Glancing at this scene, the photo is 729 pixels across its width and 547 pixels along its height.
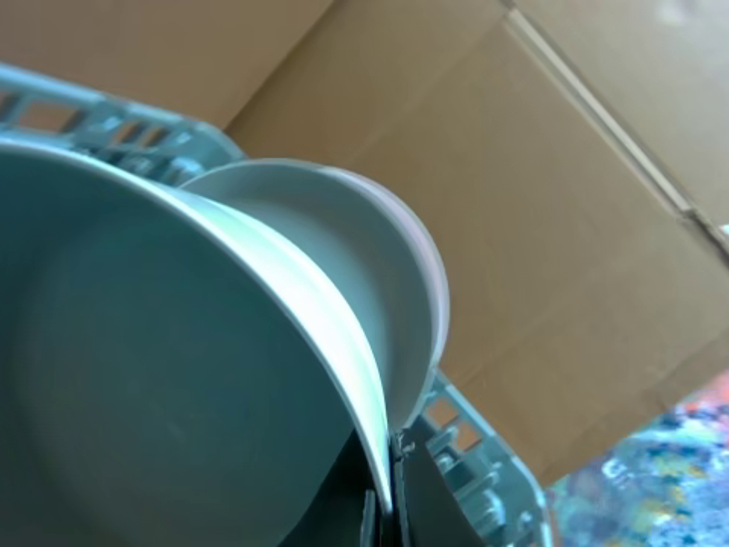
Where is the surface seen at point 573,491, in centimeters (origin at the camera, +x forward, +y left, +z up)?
(77.4, -33.6, -35.0)

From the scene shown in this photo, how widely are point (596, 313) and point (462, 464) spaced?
364 mm

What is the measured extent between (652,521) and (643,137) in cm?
59.1

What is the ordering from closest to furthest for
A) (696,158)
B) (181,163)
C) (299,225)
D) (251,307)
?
1. (251,307)
2. (299,225)
3. (181,163)
4. (696,158)

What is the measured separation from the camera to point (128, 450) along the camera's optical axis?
0.436 ft

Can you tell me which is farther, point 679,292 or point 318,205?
point 679,292

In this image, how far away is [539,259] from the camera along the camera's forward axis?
0.72m

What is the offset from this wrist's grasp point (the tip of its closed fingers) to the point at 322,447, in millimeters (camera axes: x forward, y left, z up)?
(28, 13, -9)

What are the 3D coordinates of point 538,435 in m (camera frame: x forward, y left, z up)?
(0.762, -0.274, -0.254)

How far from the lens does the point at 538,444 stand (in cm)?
76.5

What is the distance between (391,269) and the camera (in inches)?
12.77

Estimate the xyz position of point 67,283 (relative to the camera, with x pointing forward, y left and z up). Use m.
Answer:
(0.123, 0.072, -0.002)

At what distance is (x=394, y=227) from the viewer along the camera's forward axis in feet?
1.05

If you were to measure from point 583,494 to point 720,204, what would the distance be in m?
0.49

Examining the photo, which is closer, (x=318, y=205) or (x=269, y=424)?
(x=269, y=424)

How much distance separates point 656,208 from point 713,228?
80 millimetres

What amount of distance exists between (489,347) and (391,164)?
1.044 feet

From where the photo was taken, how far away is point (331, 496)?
66 mm

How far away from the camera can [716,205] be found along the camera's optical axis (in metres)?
0.66

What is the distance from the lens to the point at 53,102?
1.097 ft

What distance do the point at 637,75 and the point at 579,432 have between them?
530 mm

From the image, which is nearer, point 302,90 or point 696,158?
point 696,158

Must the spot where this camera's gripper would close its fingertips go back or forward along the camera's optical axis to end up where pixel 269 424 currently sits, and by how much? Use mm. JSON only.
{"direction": "forward", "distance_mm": 31}

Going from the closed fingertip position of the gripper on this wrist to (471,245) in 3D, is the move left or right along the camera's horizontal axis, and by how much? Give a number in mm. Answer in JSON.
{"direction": "right", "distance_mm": 159}

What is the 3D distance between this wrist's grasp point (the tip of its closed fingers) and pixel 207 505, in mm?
66

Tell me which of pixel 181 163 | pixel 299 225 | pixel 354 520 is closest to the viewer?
pixel 354 520

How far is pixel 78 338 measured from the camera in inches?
5.01
